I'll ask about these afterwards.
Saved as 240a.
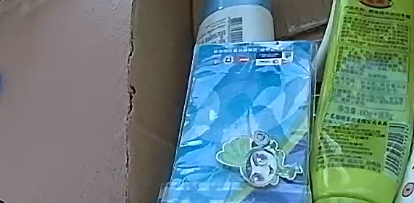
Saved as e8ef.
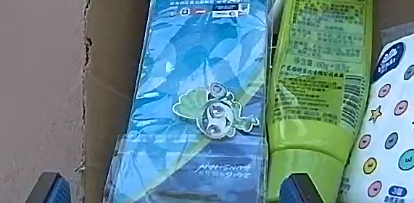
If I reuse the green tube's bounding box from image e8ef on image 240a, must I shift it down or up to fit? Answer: down
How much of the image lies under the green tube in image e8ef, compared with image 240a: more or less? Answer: more
